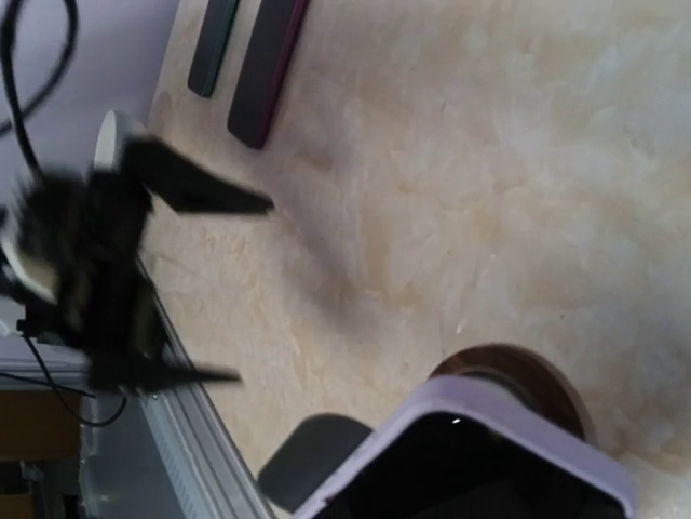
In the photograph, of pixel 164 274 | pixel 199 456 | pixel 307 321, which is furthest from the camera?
pixel 164 274

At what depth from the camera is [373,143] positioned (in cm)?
31.9

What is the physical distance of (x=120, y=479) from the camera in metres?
0.712

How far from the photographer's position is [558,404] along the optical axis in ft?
0.662

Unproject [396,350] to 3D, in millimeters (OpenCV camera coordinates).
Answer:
(30, 48, 288)

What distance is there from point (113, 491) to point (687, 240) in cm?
80.4

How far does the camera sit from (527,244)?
0.227m

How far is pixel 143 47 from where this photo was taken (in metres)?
0.727

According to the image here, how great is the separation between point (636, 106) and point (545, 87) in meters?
0.045

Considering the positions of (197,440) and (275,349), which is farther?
(197,440)

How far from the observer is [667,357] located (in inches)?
6.82

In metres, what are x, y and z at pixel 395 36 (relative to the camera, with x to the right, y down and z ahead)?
(0.033, -0.131, 0.309)

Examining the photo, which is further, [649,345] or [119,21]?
[119,21]

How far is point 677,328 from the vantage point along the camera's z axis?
0.171 metres

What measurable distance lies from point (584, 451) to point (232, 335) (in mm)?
351

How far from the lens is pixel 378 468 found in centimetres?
15.4

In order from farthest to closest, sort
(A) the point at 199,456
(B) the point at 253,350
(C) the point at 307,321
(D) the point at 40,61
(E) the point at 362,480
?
(D) the point at 40,61, (A) the point at 199,456, (B) the point at 253,350, (C) the point at 307,321, (E) the point at 362,480

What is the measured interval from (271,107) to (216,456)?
0.298 metres

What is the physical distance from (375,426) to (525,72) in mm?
197

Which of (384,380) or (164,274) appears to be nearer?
(384,380)

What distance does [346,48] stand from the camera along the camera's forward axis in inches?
13.78

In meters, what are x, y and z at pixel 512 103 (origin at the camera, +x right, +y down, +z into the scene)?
(0.078, -0.071, 0.238)

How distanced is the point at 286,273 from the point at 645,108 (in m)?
0.259
